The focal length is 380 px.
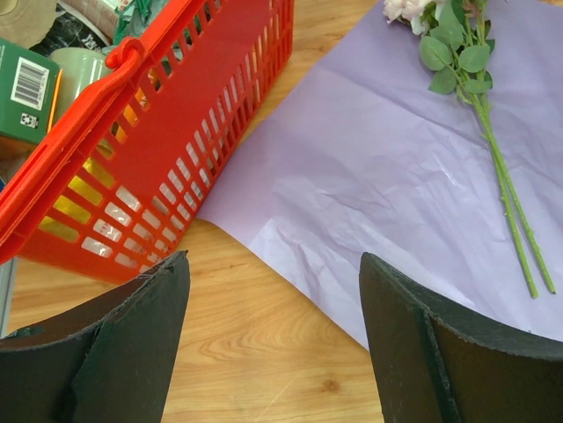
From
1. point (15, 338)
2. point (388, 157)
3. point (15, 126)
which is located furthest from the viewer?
point (388, 157)

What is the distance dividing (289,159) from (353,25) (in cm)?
25.2

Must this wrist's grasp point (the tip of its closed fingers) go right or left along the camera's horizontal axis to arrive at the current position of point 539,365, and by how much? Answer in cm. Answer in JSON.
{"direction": "right", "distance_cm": 3.7}

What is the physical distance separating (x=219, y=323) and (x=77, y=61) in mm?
281

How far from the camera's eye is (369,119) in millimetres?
477

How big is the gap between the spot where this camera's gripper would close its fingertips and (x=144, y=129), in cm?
18.8

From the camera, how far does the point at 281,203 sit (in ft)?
1.338

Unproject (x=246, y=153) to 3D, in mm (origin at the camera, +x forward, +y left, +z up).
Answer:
(467, 43, 71)

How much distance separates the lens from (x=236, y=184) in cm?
43.4

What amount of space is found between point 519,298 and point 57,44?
0.527m

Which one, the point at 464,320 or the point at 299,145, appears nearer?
the point at 464,320

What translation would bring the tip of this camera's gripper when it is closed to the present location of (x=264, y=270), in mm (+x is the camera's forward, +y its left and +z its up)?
(261, 16, -45)

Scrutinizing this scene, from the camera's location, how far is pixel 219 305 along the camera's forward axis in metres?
0.400

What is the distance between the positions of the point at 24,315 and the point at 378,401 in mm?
390

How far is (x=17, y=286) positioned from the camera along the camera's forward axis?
0.432 meters

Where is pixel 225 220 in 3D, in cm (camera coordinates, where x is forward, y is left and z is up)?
(39.8, 5.9, -1.0)

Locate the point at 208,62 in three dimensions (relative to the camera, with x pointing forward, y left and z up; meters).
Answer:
(0.334, 0.065, 0.131)

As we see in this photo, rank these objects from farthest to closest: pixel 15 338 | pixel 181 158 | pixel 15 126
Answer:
pixel 181 158
pixel 15 126
pixel 15 338

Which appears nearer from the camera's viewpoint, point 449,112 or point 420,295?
point 420,295

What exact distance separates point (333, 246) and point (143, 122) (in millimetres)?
216

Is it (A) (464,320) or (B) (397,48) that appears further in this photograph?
(B) (397,48)

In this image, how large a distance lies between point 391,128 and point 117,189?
0.328m

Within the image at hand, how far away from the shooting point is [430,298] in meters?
0.100

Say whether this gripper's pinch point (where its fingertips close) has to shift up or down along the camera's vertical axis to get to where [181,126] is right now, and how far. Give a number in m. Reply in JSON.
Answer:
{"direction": "up", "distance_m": 0.094}

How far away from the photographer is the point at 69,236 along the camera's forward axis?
0.259 m

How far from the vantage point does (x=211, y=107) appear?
1.228 feet

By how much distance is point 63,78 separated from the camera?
0.327 metres
